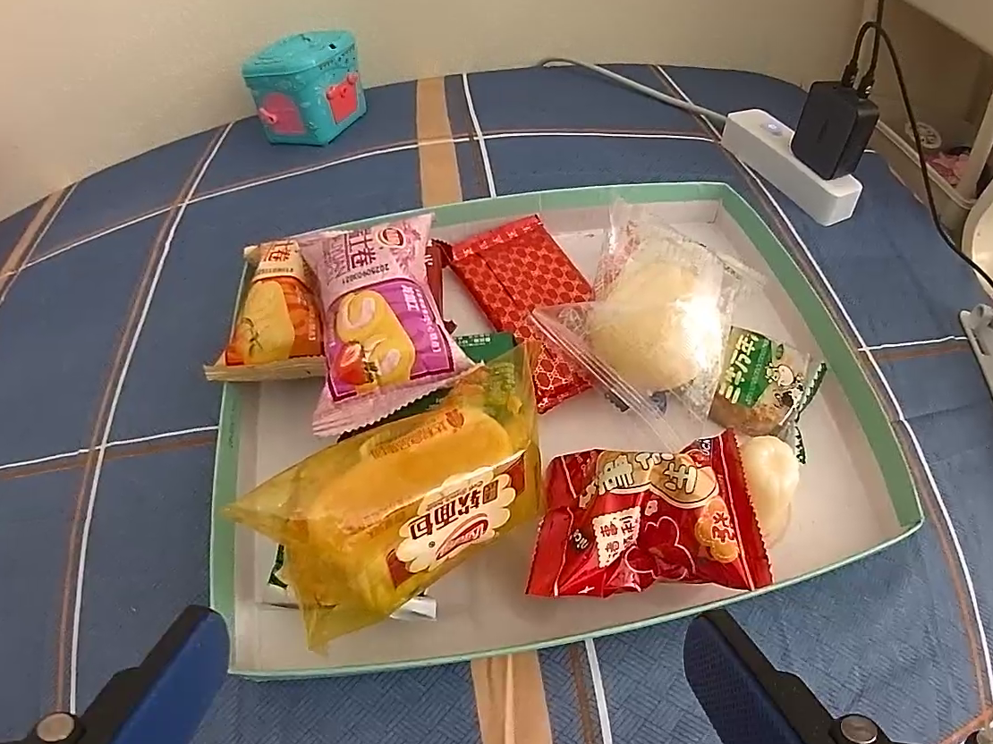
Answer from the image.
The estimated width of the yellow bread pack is 5.1 centimeters.
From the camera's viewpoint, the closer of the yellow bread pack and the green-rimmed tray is the yellow bread pack.
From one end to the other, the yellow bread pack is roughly 8.9 centimeters.
